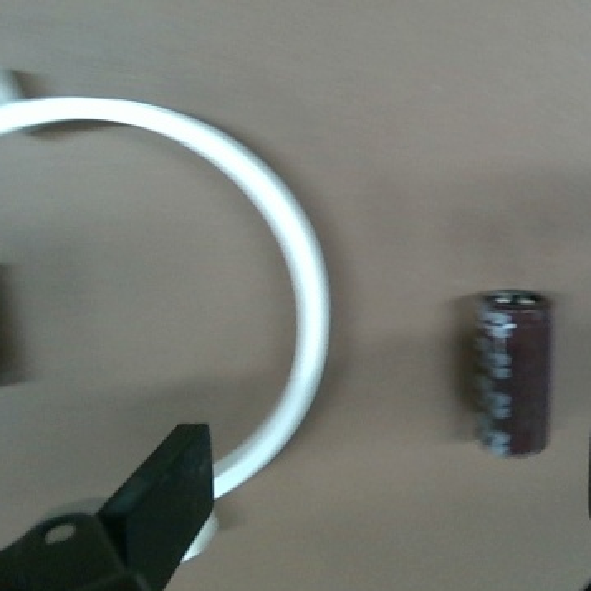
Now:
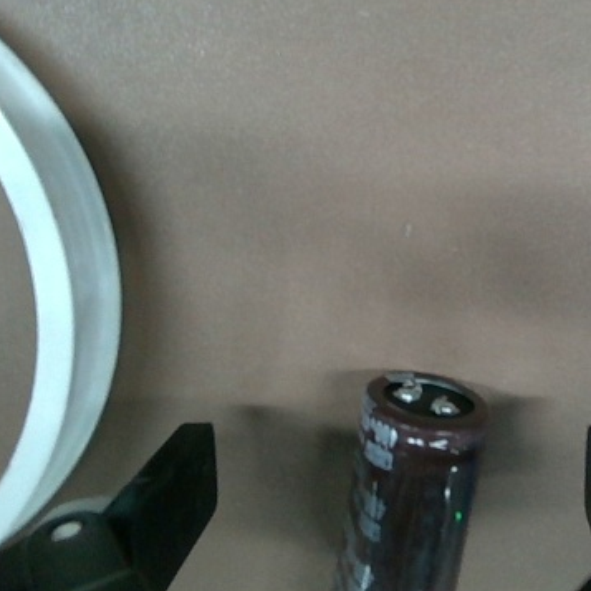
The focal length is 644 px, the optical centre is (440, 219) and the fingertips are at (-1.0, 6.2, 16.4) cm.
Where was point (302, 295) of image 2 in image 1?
[429, 258]
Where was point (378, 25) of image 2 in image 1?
[445, 93]
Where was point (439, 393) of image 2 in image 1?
[519, 296]
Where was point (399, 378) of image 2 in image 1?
[494, 293]
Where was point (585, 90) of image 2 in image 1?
[567, 108]
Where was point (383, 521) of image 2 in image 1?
[511, 365]
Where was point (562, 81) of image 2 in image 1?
[553, 106]
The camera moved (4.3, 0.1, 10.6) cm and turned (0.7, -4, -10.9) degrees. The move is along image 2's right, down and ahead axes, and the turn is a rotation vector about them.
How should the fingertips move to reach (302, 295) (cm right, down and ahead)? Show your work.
Match in image 1: (429, 258)
Lens distortion: small
Without the rotation = (429, 258) rotated by (-0.7, 4, 10.9) degrees = (466, 267)
Disparity in x = 466 - 302 = 164 px
Pixels from centre = 466 - 440 = 26 px
Depth = (focal length * move right - pixels from centre * move ahead) / disparity = (644 * 4.3 - 26 * 10.6) / 164 = (2769.2 - 275.6) / 164 = 2493.6 / 164 = 15.2 cm
Right of the camera = (x - centre x) * depth / focal length = (302 - 440) * 15.2 / 644 = -3.3 cm
Down from the camera = (y - centre y) * depth / focal length = (295 - 219) * 15.2 / 644 = 1.8 cm
Offset = (right, down, depth) - fingertips = (-3.3, 1.8, 15.2) - (-1.0, 6.2, 16.4) = (-2.3, -4.4, -1.2) cm
Between the fingers? no
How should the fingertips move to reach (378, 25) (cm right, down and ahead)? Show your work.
Match in image 1: (445, 93)
Lens distortion: small
Without the rotation = (445, 93) rotated by (-0.7, 4, 10.9) degrees = (513, 108)
Disparity in x = 513 - 378 = 135 px
Pixels from centre = 513 - 440 = 73 px
Depth = (focal length * move right - pixels from centre * move ahead) / disparity = (644 * 4.3 - 73 * 10.6) / 135 = (2769.2 - 773.8) / 135 = 1995.4 / 135 = 14.8 cm
Right of the camera = (x - centre x) * depth / focal length = (378 - 440) * 14.8 / 644 = -1.4 cm
Down from the camera = (y - centre y) * depth / focal length = (25 - 219) * 14.8 / 644 = -4.5 cm
Offset = (right, down, depth) - fingertips = (-1.4, -4.5, 14.8) - (-1.0, 6.2, 16.4) = (-0.4, -10.7, -1.6) cm
Between the fingers? no
